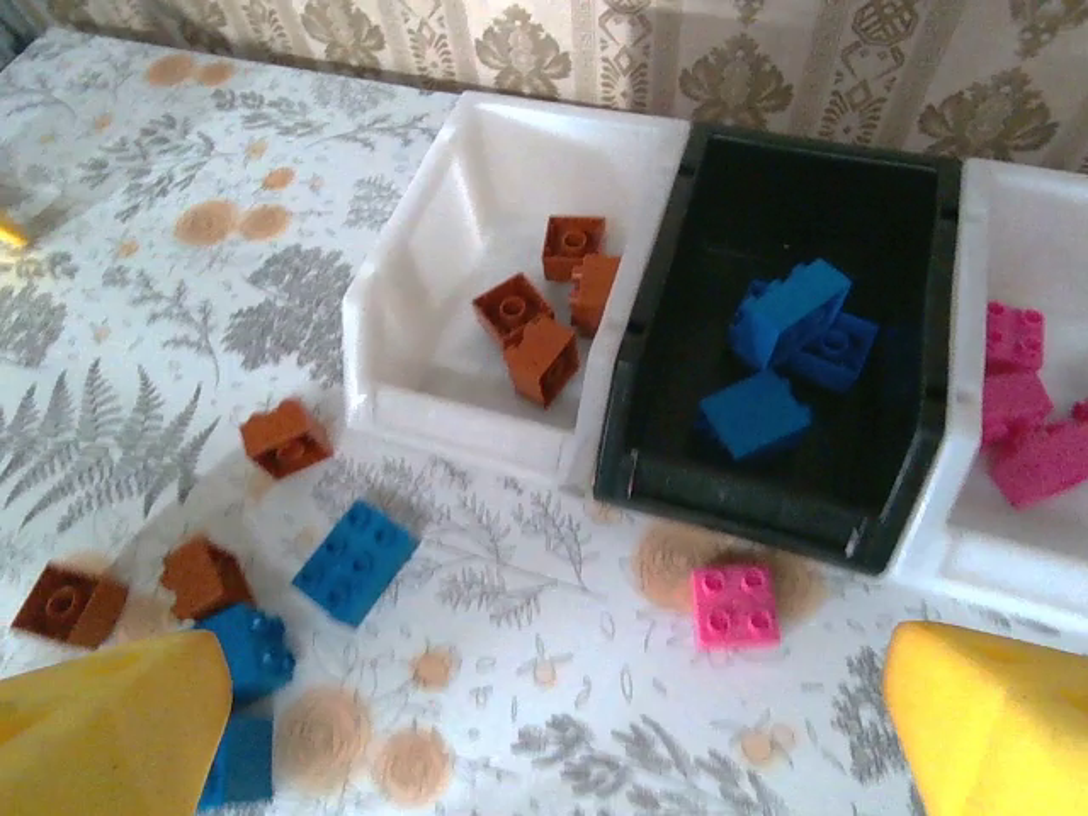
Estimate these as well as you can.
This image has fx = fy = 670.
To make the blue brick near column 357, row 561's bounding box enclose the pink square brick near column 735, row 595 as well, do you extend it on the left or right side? Right.
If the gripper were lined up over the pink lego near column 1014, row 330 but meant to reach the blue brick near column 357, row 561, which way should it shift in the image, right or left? Left.
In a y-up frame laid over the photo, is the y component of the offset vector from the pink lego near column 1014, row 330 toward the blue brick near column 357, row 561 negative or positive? Negative.
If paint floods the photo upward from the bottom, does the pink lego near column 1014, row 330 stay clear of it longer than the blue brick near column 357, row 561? Yes.
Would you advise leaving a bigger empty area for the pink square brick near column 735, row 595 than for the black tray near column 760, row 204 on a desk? No.
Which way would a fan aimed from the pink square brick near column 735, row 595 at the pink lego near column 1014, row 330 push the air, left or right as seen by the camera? Right.
